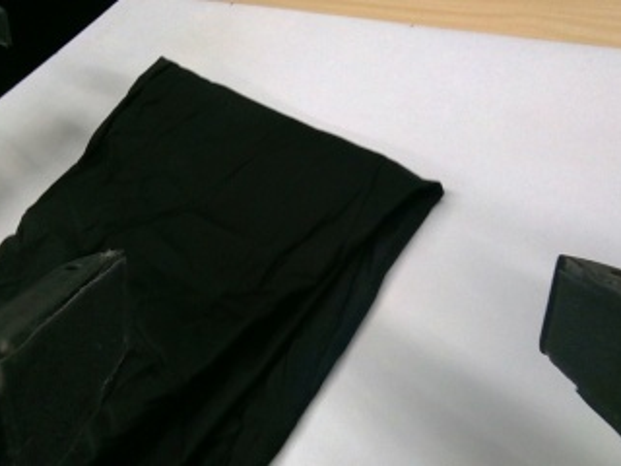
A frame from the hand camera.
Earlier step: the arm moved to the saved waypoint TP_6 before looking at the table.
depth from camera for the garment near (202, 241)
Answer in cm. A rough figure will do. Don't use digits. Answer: twenty-three centimetres
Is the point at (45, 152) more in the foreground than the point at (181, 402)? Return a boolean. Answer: false
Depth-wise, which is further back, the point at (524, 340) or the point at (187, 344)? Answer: the point at (187, 344)
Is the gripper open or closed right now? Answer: The gripper is open.
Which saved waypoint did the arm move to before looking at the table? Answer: The arm moved to waypoint TP_6.
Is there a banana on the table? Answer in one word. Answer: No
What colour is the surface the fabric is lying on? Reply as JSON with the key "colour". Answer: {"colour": "white"}
